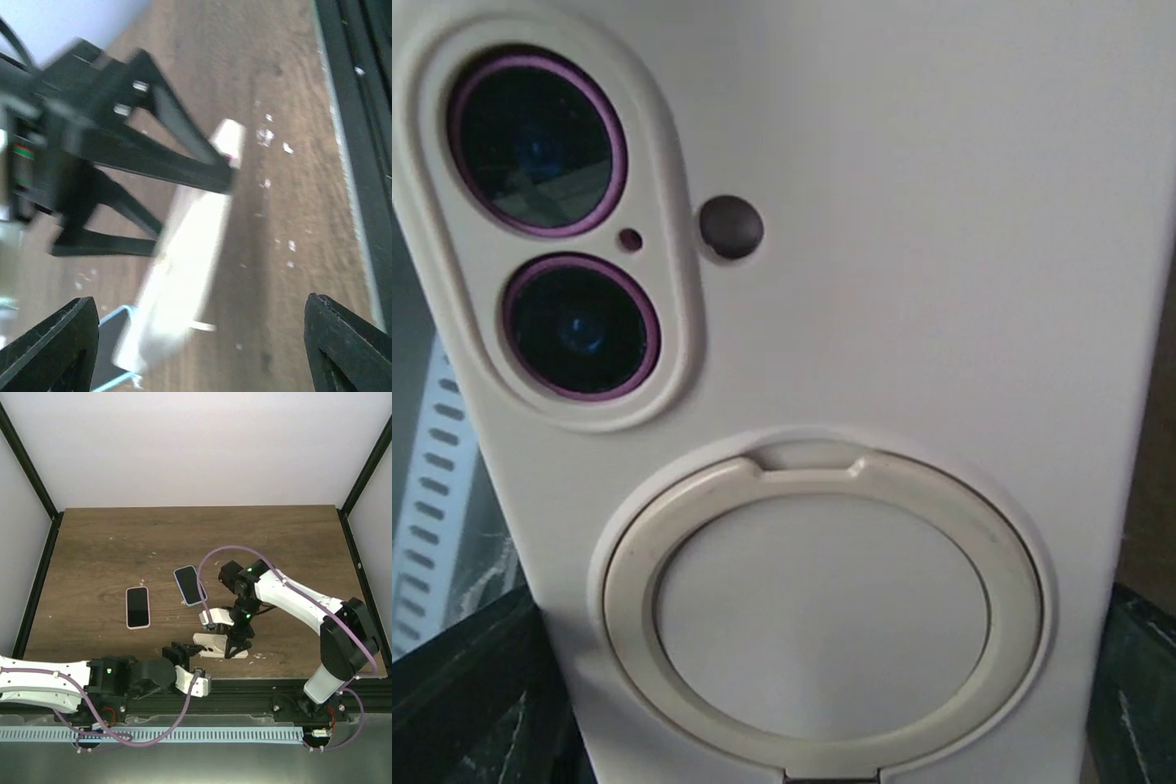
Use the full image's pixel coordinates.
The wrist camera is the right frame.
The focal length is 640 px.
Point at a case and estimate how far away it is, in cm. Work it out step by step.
Location: (837, 325)
Edge pixels: (462, 392), (1145, 392)
Size in pixels = 1145 - 462 = 683 px
True size: about 7.3 cm
Depth = focal length * true size / size in pixels = 640 * 7.3 / 683 = 6.8 cm
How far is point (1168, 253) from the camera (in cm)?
6.1
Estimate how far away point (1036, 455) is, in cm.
6.9
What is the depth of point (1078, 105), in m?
0.056
